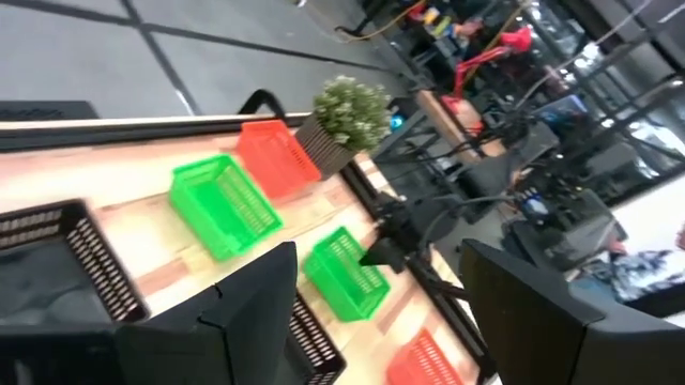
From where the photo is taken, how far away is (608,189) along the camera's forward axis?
138.94 inches

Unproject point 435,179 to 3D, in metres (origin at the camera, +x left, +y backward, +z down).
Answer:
(-0.799, -3.112, -0.152)

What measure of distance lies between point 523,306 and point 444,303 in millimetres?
839

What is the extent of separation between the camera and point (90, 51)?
5.302 feet

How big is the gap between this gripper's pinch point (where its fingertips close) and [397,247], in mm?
483

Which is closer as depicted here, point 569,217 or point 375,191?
point 375,191

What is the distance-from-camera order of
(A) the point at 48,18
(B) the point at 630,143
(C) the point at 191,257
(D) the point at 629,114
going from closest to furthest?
(C) the point at 191,257, (A) the point at 48,18, (D) the point at 629,114, (B) the point at 630,143

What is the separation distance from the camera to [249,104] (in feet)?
2.629

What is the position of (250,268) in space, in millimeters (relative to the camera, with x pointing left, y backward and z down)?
(23, -84, 18)

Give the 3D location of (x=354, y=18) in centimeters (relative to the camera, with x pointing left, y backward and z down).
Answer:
(-12.2, -477.4, -245.7)

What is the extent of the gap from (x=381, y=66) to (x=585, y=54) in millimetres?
2237

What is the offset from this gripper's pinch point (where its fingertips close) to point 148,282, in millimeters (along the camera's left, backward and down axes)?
(255, -316, 89)

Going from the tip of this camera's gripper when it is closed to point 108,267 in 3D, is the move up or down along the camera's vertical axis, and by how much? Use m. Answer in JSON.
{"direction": "down", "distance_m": 0.058}

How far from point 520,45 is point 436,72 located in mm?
2231

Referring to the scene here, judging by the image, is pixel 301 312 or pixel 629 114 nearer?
pixel 301 312

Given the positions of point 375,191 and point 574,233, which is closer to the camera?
point 375,191

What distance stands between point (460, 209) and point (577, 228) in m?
2.442

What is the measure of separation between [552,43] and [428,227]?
389.3cm

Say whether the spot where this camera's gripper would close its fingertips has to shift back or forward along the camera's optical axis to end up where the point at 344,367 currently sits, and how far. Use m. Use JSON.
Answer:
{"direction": "forward", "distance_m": 0.375}

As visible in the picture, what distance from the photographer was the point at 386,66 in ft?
15.092

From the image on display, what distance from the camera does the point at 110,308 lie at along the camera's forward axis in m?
0.377

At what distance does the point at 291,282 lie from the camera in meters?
0.095

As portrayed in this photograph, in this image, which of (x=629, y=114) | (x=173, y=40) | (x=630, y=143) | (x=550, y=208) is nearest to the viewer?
(x=173, y=40)

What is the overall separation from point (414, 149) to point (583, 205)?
1409mm

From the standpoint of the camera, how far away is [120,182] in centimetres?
47.5

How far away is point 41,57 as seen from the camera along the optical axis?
4.671 ft

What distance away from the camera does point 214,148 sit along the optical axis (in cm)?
63.5
